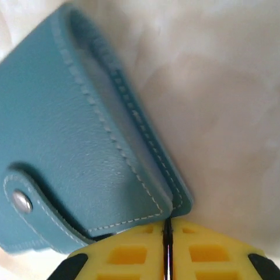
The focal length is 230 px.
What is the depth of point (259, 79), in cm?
6.8
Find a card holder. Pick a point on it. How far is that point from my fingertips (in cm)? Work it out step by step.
Where the fingertips would meet: at (168, 229), depth ≈ 9.3 cm
Card holder: at (56, 134), depth ≈ 7.3 cm
Forward = object depth − fingertip depth = 7.3 − 9.3 = -2.0 cm
Right of the fingertips ≈ -3.6 cm
Down from the fingertips ≈ -3.8 cm
Total distance = √(forward² + right² + down²) = √((-2.0)² + (-3.6)² + (-3.8)²) = 5.6 cm
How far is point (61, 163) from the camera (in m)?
0.077
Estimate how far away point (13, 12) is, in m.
0.086
